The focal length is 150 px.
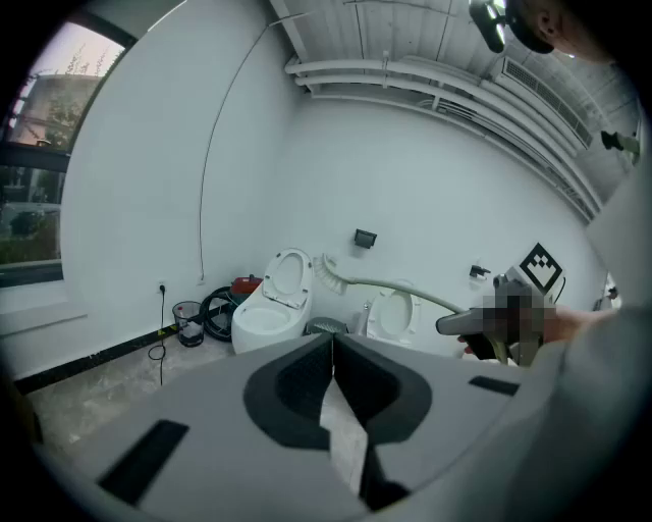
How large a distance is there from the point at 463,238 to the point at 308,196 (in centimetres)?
150.6

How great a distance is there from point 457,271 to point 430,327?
0.574 meters

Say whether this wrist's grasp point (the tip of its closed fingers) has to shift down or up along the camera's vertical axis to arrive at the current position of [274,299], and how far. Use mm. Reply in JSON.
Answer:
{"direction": "down", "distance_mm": 254}

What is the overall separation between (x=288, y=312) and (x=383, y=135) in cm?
178.8

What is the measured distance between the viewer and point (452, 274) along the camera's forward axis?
118.1cm

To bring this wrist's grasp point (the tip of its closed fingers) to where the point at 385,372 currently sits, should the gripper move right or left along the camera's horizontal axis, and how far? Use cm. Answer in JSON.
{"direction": "right", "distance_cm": 1.8}

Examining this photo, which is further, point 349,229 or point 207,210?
point 349,229

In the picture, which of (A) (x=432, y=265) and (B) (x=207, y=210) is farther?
(A) (x=432, y=265)

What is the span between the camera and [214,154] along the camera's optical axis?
828mm

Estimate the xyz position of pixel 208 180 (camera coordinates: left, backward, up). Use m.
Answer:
(0.879, -0.872, 0.561)

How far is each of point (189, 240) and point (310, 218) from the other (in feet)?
3.329

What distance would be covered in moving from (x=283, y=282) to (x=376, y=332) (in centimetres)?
75.5

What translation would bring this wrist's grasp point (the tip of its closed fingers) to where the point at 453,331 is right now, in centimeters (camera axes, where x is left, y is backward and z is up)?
(-16.2, -5.6, -4.7)

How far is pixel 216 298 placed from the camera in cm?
118.8

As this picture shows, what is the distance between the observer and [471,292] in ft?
3.753

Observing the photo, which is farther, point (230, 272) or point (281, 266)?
point (230, 272)

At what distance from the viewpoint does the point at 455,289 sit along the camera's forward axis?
3.868 ft

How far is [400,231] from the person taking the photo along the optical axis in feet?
4.147

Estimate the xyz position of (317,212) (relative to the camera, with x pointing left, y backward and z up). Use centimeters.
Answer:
(11.9, -141.0, 43.3)

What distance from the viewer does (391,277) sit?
1301 mm

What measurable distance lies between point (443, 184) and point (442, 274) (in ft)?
2.732

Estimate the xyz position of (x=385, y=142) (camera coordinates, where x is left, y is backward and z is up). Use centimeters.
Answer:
(-53.0, -122.0, 111.4)

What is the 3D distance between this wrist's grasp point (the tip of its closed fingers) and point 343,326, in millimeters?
1261

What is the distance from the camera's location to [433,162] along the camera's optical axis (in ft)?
3.749

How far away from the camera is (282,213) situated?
1486 millimetres
